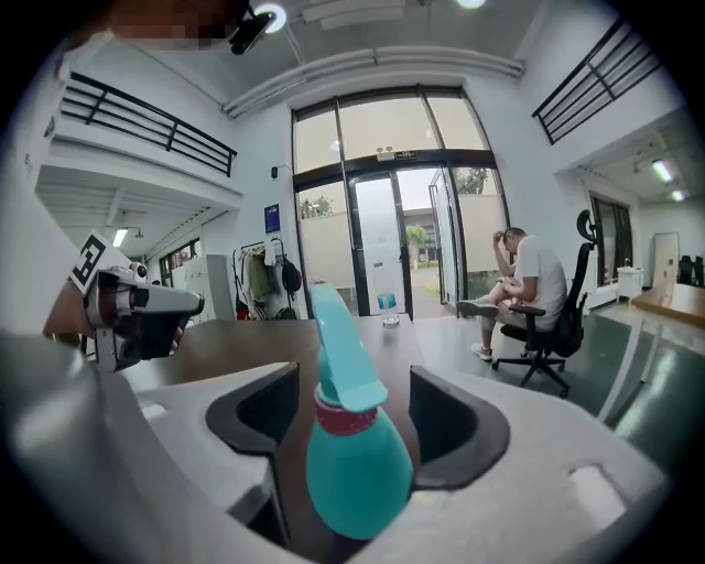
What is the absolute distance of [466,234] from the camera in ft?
7.242

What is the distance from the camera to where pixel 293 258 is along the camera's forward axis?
249.8 centimetres

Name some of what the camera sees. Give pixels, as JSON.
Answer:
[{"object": "teal spray bottle", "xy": [355, 468]}, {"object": "person", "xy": [534, 290]}]

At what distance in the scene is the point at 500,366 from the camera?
43.61 inches

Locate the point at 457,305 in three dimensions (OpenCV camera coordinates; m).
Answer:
(0.792, 0.163, 1.172)

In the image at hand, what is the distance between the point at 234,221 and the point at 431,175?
11.754ft

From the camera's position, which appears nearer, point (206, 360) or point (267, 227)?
point (206, 360)

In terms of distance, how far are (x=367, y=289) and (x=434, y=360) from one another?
1.436 metres

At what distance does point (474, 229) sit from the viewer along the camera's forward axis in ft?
7.151

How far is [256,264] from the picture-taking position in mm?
2085

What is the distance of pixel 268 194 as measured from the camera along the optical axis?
2.369 metres

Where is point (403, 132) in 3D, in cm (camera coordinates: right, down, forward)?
(80.4, -252.7, 215.2)

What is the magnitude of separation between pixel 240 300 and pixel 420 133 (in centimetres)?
407.2

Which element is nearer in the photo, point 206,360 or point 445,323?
point 206,360

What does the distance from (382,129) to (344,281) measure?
2685mm

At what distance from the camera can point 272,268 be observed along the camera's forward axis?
2.456m

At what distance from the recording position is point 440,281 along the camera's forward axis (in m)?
2.862
